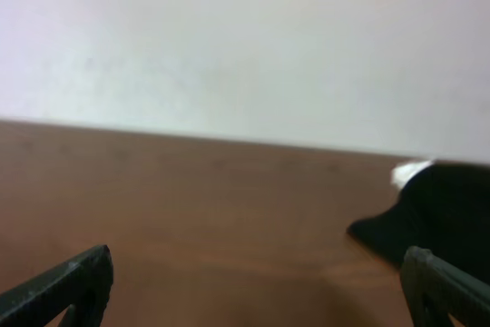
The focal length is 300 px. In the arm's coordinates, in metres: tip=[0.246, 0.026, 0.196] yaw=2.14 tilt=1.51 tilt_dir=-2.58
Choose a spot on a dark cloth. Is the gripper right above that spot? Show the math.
Dark cloth: pixel (469, 213)
Spot straight below the gripper: below the picture
Error right in the picture ~ 0.298 m
Error up in the picture ~ 0.259 m
Picture right, in the arm's axes = (cos(yaw), sin(yaw)) = (cos(2.14), sin(2.14)) = (-0.539, 0.842)
Picture up, in the arm's axes = (-sin(yaw), cos(yaw)) = (-0.842, -0.539)
Move = error right * picture right + error up * picture up = 0.298 * (-0.539, 0.842) + 0.259 * (-0.842, -0.539) = (-0.379, 0.111) m
Target = tip + move = (0.246, 0.026) + (-0.379, 0.111) = (-0.133, 0.137) m
Distance to move = sqrt((-0.379)**2 + 0.111**2) = 0.395 m
Lined up (within 0.02 m)? 0.395 >= 0.02, so no
